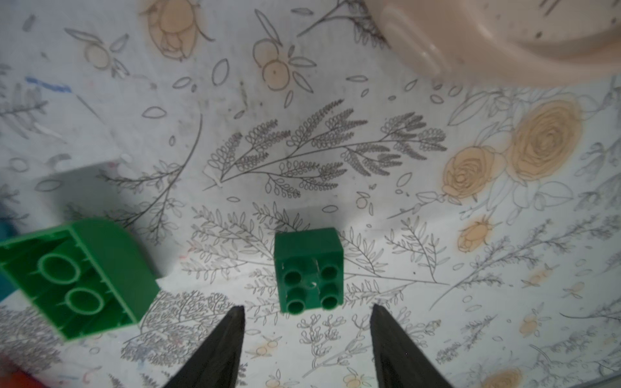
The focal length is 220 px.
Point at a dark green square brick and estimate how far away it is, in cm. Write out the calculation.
Location: (309, 271)
Endpoints: (275, 274), (343, 268)
Span in the image = √((343 - 275)² + (274 - 268)²) = 68 px
Actual span ≈ 3.1 cm
Distance = focal length · actual span / span in the image = 220 · 3.1 / 68 = 10.0 cm
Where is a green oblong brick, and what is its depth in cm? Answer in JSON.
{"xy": [77, 278], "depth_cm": 8.6}
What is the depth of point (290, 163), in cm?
10.1
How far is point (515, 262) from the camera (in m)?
0.140
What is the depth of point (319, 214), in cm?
11.2
